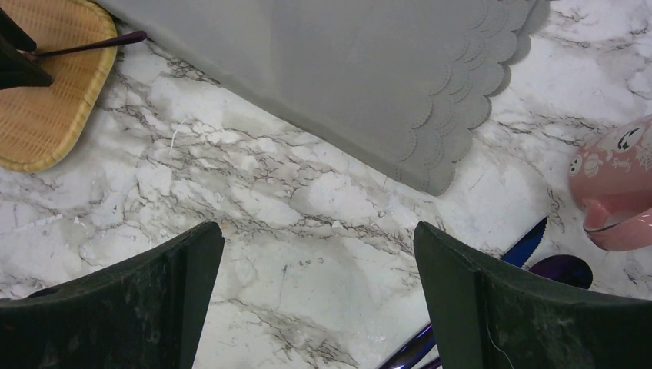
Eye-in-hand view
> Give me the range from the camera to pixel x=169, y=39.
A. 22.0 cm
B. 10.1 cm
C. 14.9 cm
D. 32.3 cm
D.
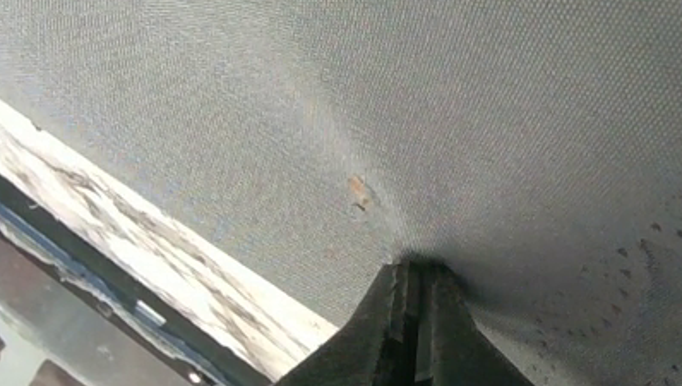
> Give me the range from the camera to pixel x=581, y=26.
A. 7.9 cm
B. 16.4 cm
A.
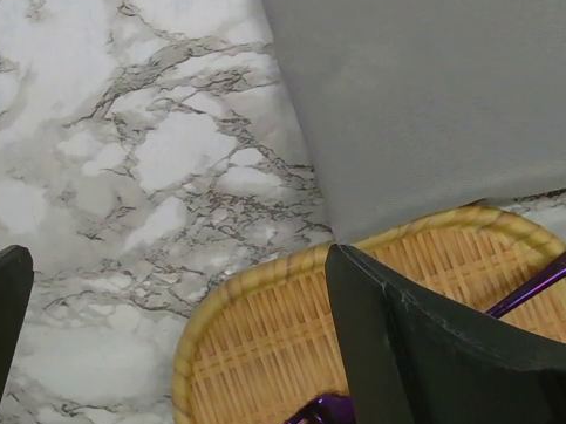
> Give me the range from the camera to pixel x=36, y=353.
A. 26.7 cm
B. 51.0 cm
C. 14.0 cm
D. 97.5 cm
A.
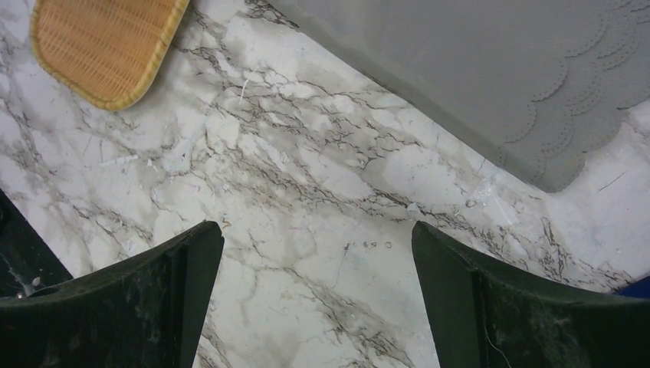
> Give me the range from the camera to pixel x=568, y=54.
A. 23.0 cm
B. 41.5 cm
A.
